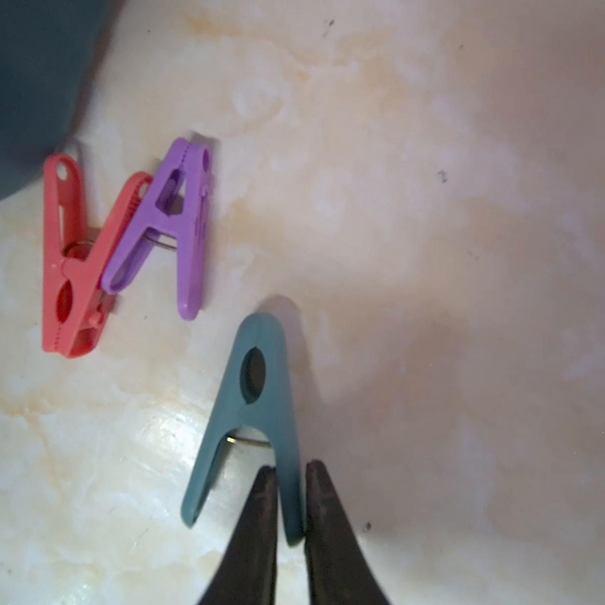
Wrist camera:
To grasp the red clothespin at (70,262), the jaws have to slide left.
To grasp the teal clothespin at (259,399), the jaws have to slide left.
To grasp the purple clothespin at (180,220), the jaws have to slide left.
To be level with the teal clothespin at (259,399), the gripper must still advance eleven millimetres.
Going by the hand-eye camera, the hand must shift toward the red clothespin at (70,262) up.
